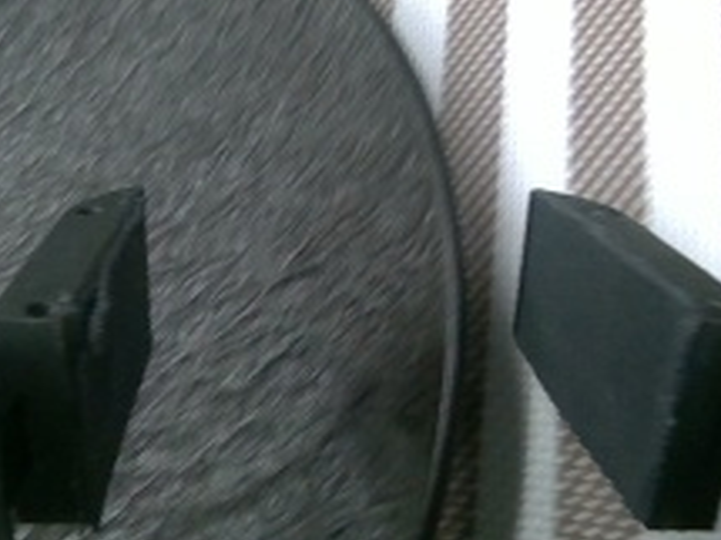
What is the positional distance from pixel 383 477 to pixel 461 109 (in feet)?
0.225

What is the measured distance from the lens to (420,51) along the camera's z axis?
0.469ft

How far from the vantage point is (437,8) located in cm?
14.4

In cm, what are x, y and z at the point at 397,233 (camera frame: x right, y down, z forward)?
(0.5, -0.6, 11.2)

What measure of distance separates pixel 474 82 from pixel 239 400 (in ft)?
0.235

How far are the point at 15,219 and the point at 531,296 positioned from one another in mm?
123

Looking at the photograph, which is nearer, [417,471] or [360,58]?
[417,471]

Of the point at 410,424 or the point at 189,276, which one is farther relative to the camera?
the point at 189,276

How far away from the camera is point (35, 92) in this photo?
16.8cm

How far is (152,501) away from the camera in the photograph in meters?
0.125

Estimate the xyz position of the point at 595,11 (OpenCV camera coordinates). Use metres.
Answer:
(0.040, -0.045, 0.131)

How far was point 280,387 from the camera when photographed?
11.9 centimetres

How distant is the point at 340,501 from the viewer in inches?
4.18

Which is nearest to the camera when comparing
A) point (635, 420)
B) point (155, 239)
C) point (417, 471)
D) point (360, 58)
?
point (635, 420)

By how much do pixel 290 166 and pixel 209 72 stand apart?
0.104ft

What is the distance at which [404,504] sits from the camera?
100 millimetres

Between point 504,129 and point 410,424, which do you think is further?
point 504,129

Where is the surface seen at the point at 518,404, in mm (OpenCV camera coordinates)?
(24, 21, 118)

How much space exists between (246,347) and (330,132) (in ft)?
0.129

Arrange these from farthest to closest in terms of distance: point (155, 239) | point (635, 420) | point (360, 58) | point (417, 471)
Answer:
point (155, 239) → point (360, 58) → point (417, 471) → point (635, 420)

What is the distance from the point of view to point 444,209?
0.351 feet

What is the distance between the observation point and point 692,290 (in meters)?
0.073

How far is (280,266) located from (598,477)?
5.8 cm
